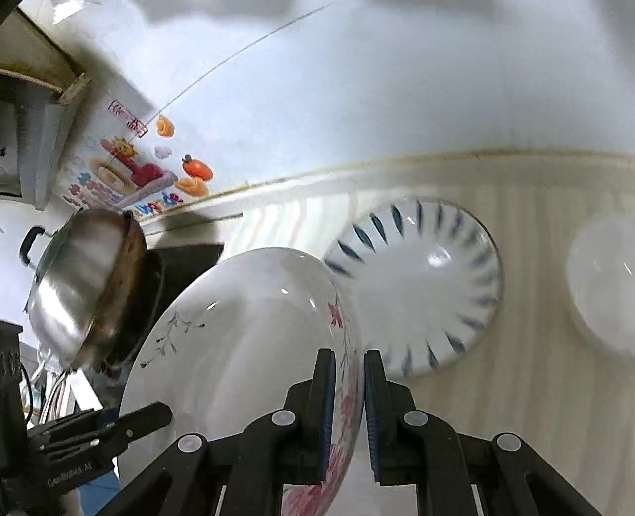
Input: Point to a blue-patterned plate, then give the depth in millimetres. Not visible? Then just say "absent".
Output: (423, 290), 268 mm
Input: At which pixel can you see a pale striped countertop, and how far away, in millimetres? Not visible? Then just say "absent".
Output: (522, 389), 177 mm
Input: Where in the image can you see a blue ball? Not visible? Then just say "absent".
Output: absent
Input: How far from pixel (218, 305) is pixel (259, 458) (millimetres)?
Output: 153 mm
Input: How far does pixel (480, 388) lie from the point of view of this shot (millimetres)?
Output: 196 mm
